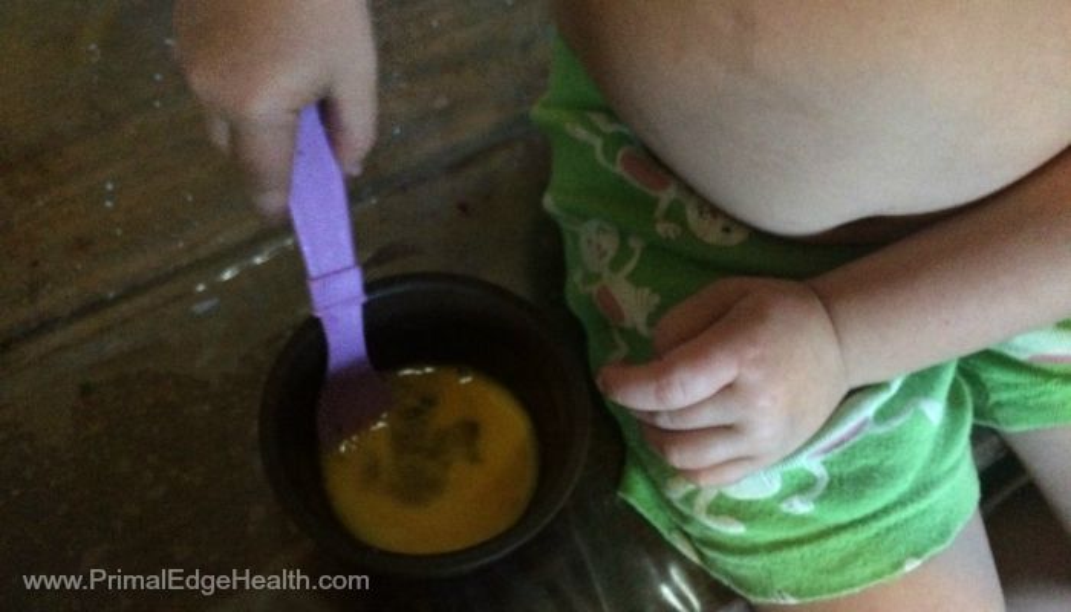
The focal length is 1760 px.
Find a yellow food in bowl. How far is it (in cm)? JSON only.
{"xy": [435, 464], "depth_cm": 66.1}
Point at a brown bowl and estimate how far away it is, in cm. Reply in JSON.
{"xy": [432, 338], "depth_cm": 67.3}
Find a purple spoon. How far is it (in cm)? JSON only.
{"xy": [332, 285], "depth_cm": 58.1}
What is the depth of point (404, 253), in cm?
72.5
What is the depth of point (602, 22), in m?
0.56
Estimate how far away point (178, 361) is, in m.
0.69
